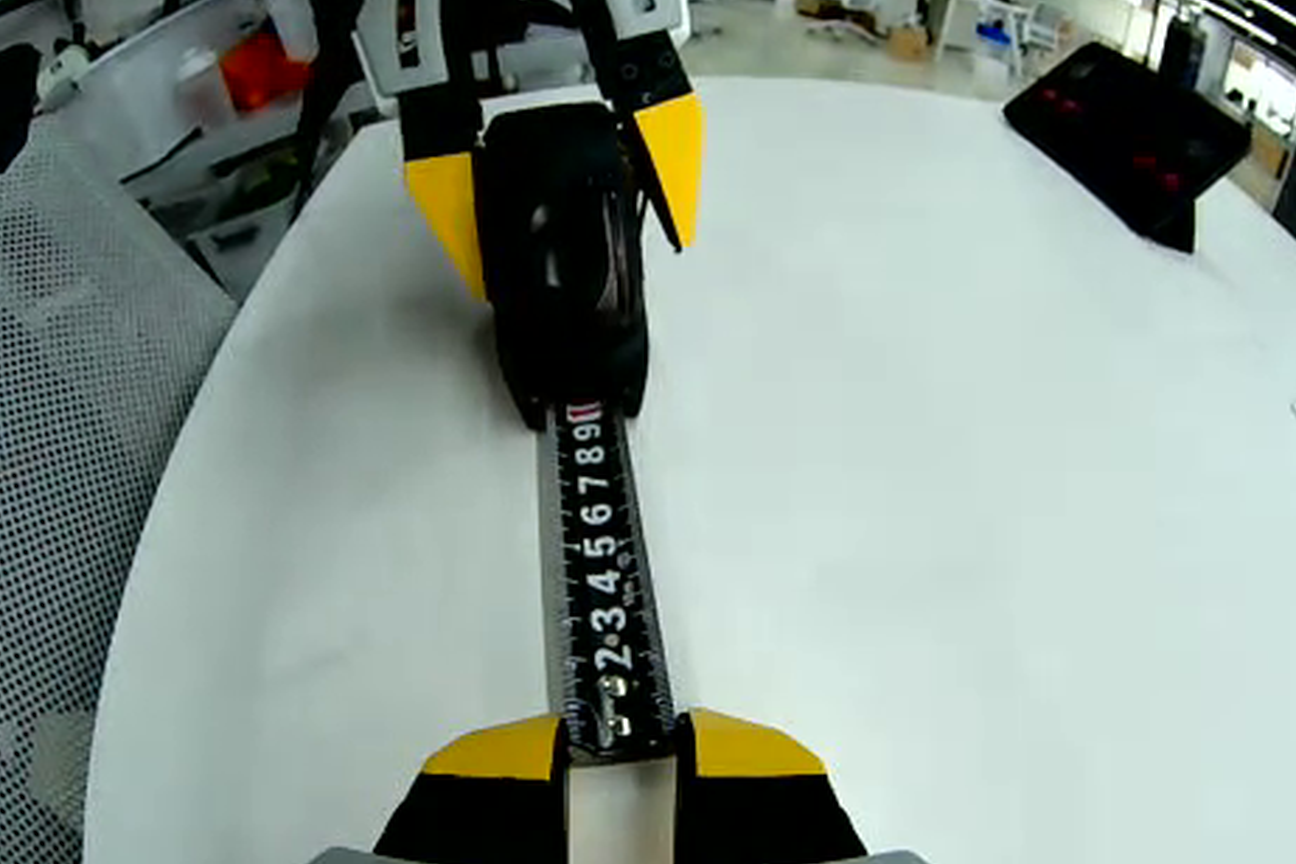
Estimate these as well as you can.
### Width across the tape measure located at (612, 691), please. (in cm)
About 2.4 cm

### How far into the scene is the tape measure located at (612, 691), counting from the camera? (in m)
About 0.121 m

